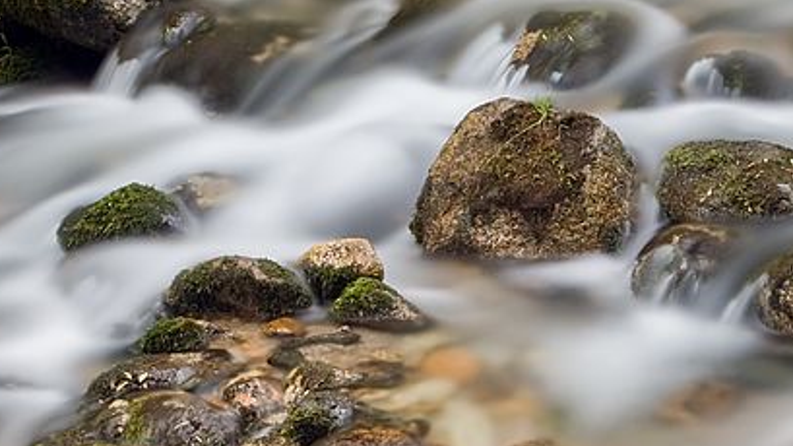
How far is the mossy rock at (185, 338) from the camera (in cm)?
582.0
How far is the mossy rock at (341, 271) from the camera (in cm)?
614.8
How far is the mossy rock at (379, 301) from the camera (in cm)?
595.7
